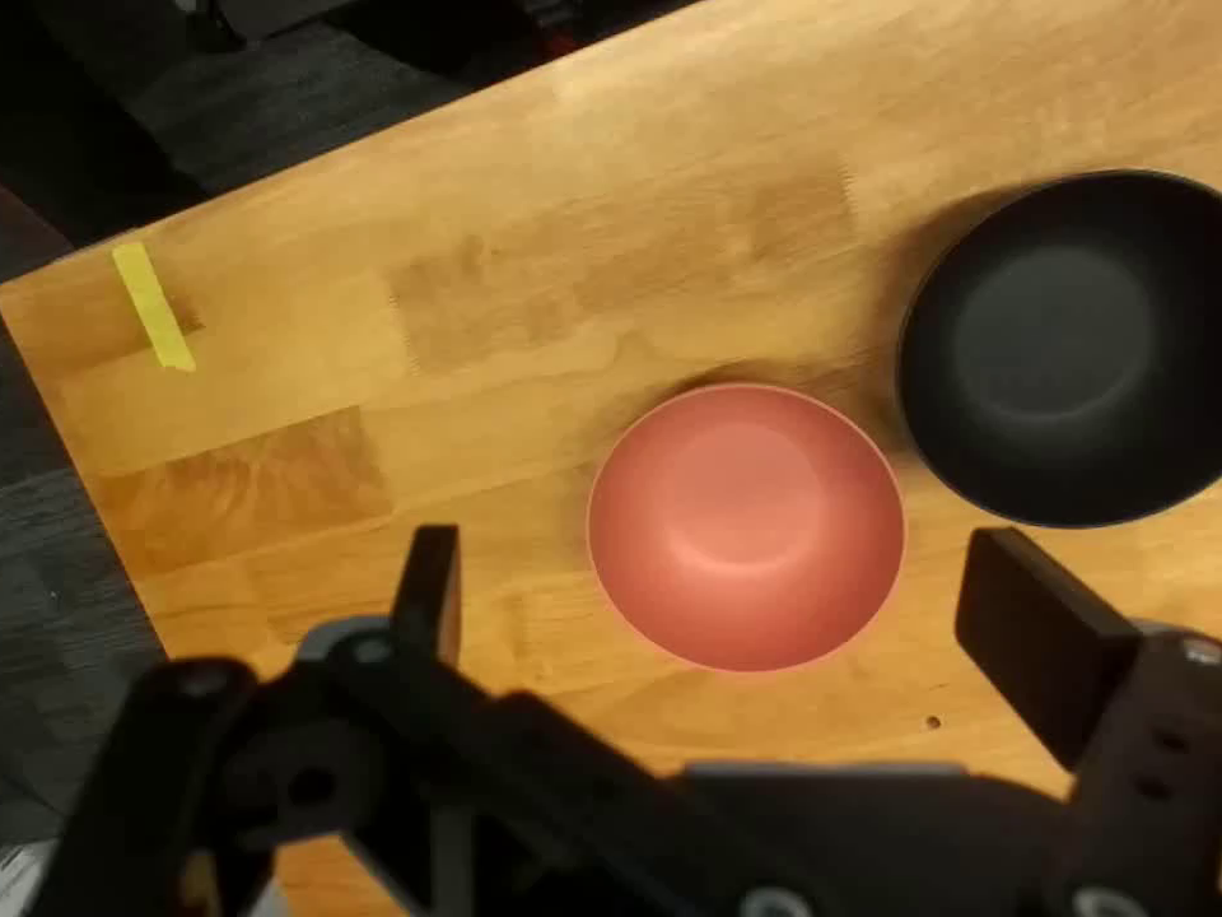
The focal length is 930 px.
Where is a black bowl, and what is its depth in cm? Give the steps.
Position in the image: (1100, 339)
Opposite edges: (1022, 196), (1175, 502)
Size in the image = sqrt((1175 - 1022)^2 + (502 - 196)^2) = 342 px
Actual size ≈ 16.9 cm
Distance from the camera = focal length * actual size / size in the image = 930 * 16.9 / 342 = 46.0 cm
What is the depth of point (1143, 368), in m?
0.491
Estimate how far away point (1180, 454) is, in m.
0.467
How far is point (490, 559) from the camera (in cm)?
62.5
